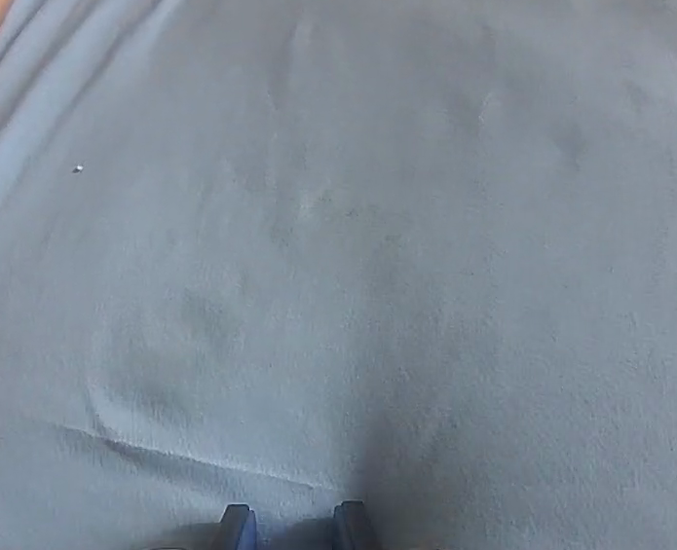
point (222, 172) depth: 230 mm
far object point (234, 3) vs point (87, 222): Point (234, 3)
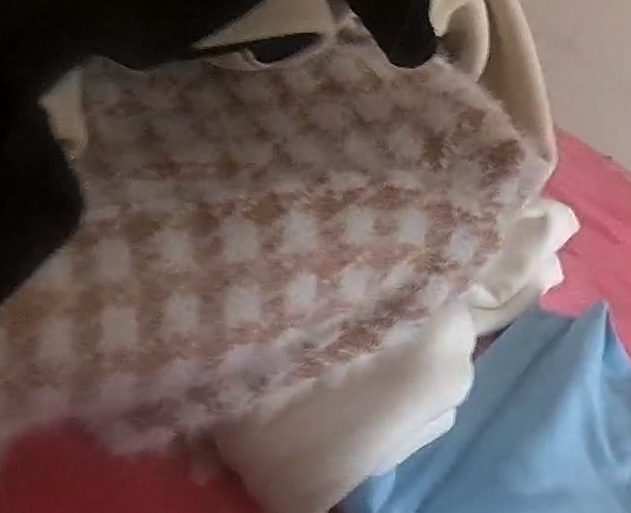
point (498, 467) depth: 190 mm
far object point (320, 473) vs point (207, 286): Point (320, 473)
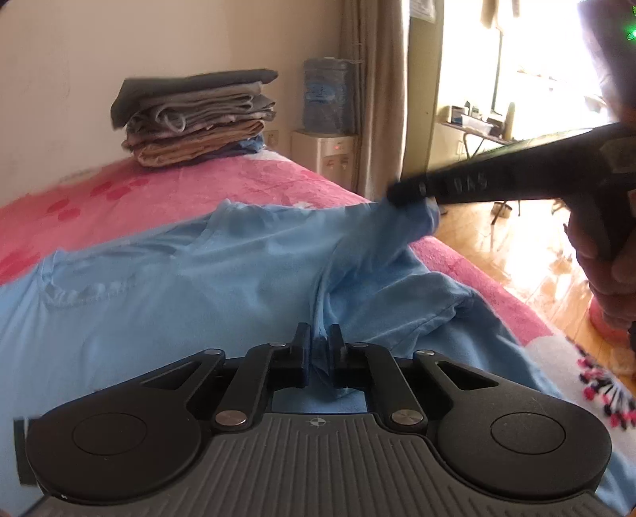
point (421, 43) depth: 1169 mm
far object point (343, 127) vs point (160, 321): Point (343, 127)
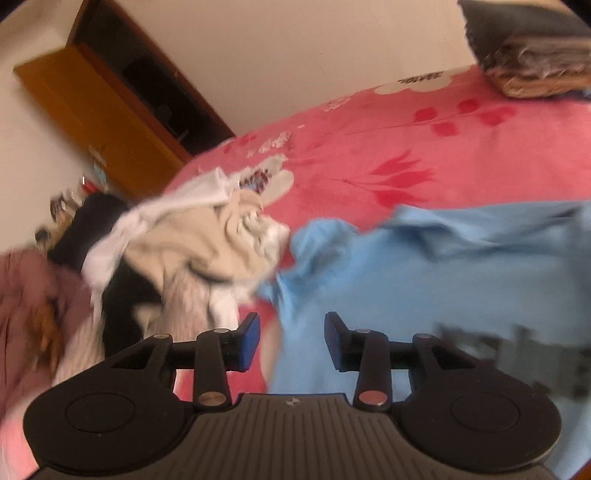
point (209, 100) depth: 1644 mm
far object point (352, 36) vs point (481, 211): Point (352, 36)
